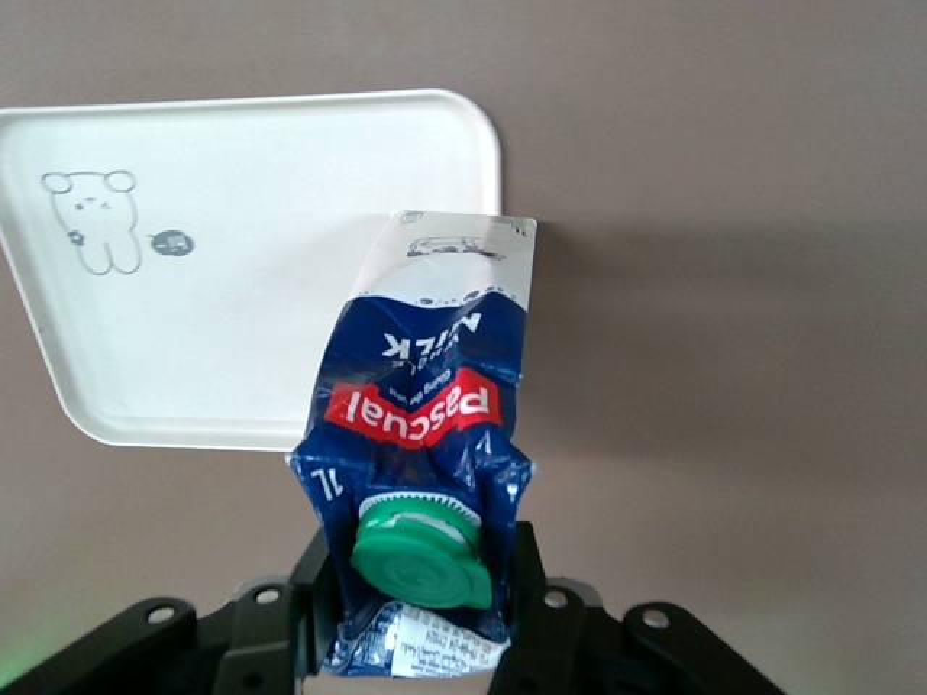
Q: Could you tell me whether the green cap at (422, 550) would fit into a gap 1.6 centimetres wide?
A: no
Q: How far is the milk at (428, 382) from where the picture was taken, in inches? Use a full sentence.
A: The estimated depth of the milk at (428, 382) from the camera is 6.4 inches.
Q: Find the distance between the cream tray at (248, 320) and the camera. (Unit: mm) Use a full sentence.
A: From the viewpoint of this photo, the cream tray at (248, 320) is 362 millimetres away.
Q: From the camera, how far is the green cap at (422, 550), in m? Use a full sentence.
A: The depth of the green cap at (422, 550) is 0.133 metres.
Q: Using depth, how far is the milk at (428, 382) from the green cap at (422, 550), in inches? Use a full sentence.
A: distance from the milk at (428, 382) to the green cap at (422, 550) is roughly 1.9 inches
